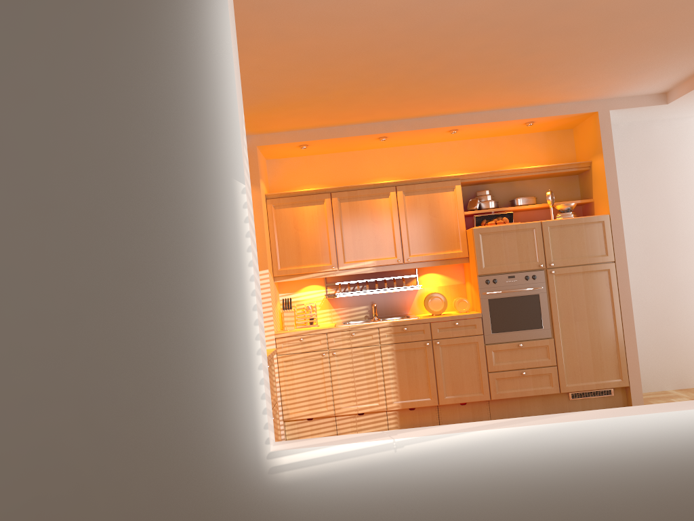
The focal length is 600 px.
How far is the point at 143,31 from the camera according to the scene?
170 cm

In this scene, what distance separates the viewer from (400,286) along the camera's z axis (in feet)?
19.0

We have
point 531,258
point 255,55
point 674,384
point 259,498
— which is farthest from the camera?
point 674,384

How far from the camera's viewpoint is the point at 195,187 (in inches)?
66.2

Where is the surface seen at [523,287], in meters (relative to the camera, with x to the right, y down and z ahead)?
(1.53, 0.23, 5.21)

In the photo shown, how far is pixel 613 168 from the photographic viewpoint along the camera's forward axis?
5.23 metres

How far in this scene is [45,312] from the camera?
65.9 inches

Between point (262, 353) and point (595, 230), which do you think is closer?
point (262, 353)

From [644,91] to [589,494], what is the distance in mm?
4457

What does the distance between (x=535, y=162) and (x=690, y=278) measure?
1853 millimetres

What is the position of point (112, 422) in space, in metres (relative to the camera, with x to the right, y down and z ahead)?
(-0.65, 0.45, 1.66)

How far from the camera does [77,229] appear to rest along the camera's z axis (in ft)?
5.52

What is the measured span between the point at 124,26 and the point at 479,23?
2.25 meters

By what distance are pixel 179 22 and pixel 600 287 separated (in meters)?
4.50

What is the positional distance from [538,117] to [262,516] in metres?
4.52

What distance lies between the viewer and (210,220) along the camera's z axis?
168 cm

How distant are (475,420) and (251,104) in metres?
3.23

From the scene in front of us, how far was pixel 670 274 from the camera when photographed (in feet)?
19.0

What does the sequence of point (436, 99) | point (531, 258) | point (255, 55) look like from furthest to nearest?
point (531, 258), point (436, 99), point (255, 55)

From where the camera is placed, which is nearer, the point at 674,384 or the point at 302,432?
the point at 302,432

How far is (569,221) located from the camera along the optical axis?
5217 mm

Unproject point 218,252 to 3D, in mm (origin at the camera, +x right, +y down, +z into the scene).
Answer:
(-358, -22, 1676)
